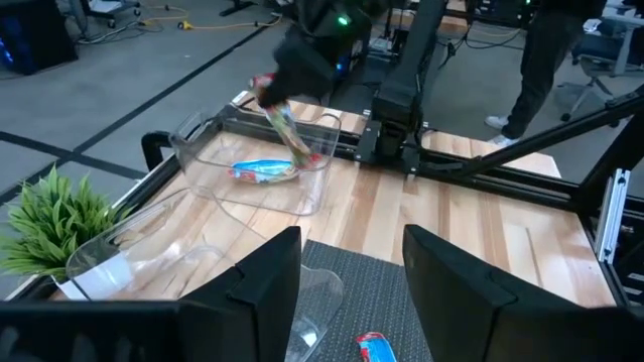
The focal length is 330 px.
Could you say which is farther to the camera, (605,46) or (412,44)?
(605,46)

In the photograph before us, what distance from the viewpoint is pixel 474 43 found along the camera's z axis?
12.641ft

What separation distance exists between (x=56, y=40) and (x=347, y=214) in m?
3.419

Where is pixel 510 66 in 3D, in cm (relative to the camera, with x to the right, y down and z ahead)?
(203.1, -123.9, 348.4)

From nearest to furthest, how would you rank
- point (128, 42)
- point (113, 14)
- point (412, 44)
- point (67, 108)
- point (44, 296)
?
1. point (44, 296)
2. point (412, 44)
3. point (67, 108)
4. point (128, 42)
5. point (113, 14)

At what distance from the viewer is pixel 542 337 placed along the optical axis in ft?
0.154

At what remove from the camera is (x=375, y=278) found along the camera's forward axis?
0.459 metres

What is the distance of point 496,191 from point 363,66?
2.656 m

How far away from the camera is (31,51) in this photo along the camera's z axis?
264.9 centimetres

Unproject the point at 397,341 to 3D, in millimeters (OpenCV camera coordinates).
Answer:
(92, 196, 393)

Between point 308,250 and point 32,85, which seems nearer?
point 308,250

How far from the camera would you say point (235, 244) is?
1.598 feet

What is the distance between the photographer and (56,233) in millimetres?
331

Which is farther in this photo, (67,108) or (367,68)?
(367,68)

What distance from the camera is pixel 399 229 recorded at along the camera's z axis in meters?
0.534

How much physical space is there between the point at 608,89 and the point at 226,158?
3.506m

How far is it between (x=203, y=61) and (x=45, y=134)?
148.6cm

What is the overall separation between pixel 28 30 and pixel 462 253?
362.6cm

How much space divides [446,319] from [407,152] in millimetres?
603

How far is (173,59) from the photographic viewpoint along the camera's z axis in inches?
121.88

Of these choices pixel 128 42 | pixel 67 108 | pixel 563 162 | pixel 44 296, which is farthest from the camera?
pixel 128 42

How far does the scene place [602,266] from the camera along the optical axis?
0.505m

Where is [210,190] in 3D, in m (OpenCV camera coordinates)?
(-0.196, 0.016, 0.572)
